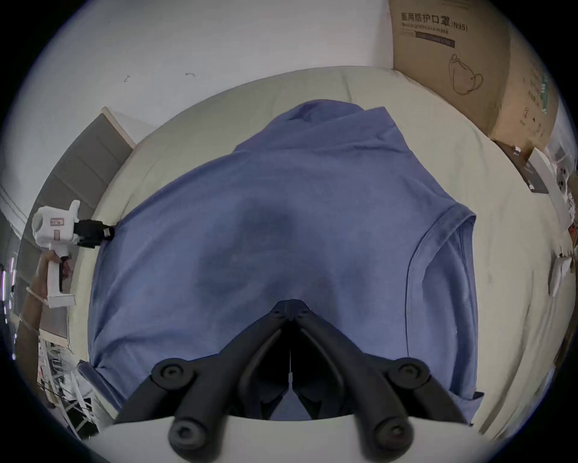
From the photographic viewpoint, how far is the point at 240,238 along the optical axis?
0.18 meters

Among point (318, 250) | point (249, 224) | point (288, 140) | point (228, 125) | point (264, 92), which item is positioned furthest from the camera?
point (264, 92)

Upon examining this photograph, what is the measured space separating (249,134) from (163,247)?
22.9 centimetres

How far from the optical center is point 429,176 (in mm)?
154

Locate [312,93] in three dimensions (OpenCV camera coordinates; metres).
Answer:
(0.055, -0.323, 0.314)

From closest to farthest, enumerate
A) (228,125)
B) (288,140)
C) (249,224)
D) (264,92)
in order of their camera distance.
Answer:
(249,224)
(288,140)
(228,125)
(264,92)

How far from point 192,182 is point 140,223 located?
0.420ft

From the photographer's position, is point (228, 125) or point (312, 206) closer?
point (312, 206)

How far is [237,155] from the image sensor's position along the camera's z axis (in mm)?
215

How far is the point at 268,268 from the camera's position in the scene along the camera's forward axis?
0.536ft

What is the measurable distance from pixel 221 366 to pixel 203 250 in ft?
0.51

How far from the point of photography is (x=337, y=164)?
18.1 cm

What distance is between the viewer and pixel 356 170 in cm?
17.3

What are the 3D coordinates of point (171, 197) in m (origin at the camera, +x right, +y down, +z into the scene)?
(-0.182, -0.053, 0.222)

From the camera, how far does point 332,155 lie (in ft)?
0.61

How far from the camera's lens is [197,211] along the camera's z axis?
0.664 feet

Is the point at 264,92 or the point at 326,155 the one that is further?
the point at 264,92

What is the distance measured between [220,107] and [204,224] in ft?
1.49

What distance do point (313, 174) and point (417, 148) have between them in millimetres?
157

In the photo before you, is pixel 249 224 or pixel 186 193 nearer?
pixel 249 224

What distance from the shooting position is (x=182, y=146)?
0.33 m

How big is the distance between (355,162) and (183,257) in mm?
235

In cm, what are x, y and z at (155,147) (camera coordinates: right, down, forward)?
(-46.8, -29.4, 43.1)
